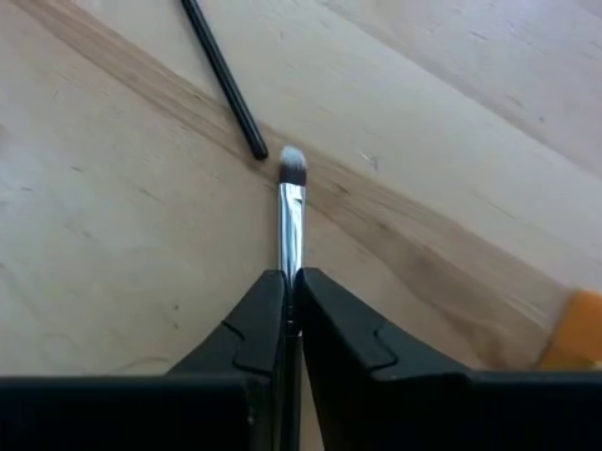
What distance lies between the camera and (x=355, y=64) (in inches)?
4.59

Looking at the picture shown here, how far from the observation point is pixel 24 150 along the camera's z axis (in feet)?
0.357

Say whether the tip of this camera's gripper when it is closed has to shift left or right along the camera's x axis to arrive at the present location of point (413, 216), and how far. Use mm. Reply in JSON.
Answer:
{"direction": "right", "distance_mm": 29}

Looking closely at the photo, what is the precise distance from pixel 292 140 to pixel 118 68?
55 mm

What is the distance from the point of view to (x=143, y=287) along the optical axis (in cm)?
10.5

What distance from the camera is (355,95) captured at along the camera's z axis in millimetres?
115

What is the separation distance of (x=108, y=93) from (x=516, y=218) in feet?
0.382

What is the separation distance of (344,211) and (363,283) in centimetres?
1.9

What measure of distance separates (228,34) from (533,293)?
0.108 meters

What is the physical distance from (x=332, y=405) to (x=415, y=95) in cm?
8.3

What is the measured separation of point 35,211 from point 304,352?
8.2 cm

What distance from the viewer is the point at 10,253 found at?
0.104 meters

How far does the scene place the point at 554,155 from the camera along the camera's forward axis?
0.115 m

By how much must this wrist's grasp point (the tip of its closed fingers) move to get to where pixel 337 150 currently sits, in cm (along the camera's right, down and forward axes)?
(1.0, -3.9, 0.3)

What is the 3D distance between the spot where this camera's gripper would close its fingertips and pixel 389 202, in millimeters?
34

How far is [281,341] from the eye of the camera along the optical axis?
0.235ft

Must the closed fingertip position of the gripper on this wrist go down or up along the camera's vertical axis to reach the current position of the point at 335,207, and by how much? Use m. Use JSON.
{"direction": "up", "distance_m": 0.023}

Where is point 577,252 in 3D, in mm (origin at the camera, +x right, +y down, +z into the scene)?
(70, 7, 111)

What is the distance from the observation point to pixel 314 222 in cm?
10.9

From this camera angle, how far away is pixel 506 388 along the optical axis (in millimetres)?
38

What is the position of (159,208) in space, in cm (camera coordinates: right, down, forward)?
(-3.8, -0.5, 10.8)

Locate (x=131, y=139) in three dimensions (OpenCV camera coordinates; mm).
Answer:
(-48, -24, 111)
